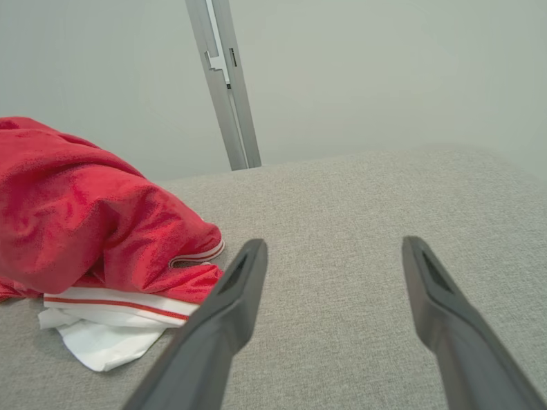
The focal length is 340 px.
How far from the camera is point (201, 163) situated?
0.843 metres

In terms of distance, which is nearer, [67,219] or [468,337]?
[468,337]

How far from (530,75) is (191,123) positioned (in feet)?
2.606

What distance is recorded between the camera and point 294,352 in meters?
0.238

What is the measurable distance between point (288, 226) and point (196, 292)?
0.134 meters

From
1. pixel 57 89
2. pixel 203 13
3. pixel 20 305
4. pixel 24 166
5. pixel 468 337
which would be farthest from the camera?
pixel 57 89

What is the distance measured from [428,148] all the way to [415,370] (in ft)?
1.320

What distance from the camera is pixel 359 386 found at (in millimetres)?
210

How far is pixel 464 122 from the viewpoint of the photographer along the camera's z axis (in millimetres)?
788

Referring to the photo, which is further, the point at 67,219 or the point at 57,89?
the point at 57,89

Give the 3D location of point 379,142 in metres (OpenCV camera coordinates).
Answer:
(0.260, -0.155, 0.818)

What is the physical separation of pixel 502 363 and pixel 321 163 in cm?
46.9

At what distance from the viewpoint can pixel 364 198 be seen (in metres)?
0.395

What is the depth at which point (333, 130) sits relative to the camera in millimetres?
806

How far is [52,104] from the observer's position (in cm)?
77.5

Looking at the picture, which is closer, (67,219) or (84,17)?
(67,219)

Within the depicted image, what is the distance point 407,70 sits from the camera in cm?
73.4

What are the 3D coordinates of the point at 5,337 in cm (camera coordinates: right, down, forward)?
(-21.9, 10.9, 29.5)

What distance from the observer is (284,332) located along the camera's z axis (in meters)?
0.253

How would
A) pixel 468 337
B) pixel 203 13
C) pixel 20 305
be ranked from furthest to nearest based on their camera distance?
pixel 203 13
pixel 20 305
pixel 468 337

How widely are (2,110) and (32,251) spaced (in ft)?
2.391

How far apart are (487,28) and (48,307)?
0.886m

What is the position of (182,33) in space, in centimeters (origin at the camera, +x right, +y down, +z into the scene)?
(-17.7, -33.7, 70.7)
